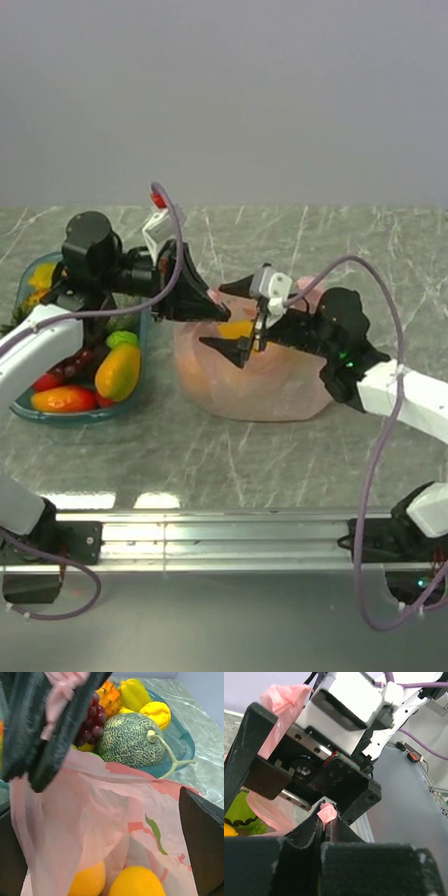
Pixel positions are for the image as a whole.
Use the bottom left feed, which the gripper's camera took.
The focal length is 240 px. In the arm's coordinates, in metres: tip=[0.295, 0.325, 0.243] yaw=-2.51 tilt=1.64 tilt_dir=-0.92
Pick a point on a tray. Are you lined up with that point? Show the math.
Tray: pixel (185, 746)
Where the gripper would land if lowered straight down: (81, 877)
Offset right in the picture ≈ 0.165 m
Offset up in the picture ≈ 0.248 m
Picture right, in the arm's axes = (cos(yaw), sin(yaw)) = (cos(-2.51), sin(-2.51)) = (-0.807, -0.590)
Picture up, in the arm's axes = (-sin(yaw), cos(yaw)) = (0.590, -0.807)
Move = offset right × picture right + offset up × picture up = 0.165 × (-0.807, -0.590) + 0.248 × (0.590, -0.807) = (0.013, -0.297) m
Target = tip + move = (0.295, 0.325) + (0.013, -0.297) = (0.308, 0.028) m
Distance to move = √(0.013² + (-0.297)²) = 0.297 m
Lined up (within 0.02 m)? 0.297 ≥ 0.02, so no
